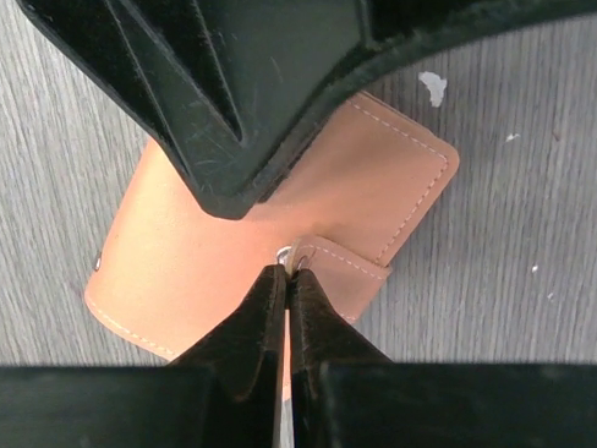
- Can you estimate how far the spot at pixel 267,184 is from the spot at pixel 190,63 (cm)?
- Around 3.4 cm.
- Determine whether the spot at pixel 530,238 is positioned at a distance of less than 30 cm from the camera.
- yes
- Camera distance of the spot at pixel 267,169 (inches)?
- I'd say 4.5 in.
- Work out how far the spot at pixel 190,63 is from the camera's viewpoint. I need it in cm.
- Looks like 9.5 cm.
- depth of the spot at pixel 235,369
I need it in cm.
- Roughly 7.8 cm.
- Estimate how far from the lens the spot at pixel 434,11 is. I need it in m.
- That's 0.063 m.
